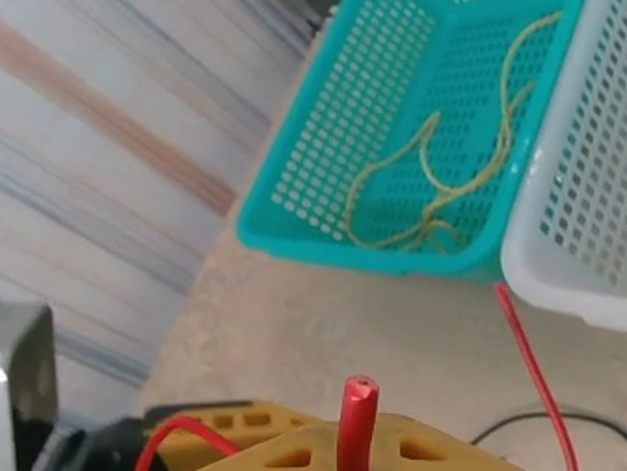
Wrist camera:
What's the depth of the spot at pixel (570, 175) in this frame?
44.4cm.
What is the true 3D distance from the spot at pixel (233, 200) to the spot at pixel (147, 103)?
16.1cm.
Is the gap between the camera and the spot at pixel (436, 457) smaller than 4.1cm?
No.
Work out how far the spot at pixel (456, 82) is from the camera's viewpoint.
67.1cm.
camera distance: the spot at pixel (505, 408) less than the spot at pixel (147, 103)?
Yes.
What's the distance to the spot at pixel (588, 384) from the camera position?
46.4cm.
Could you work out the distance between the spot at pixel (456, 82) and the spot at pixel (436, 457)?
62.3cm.
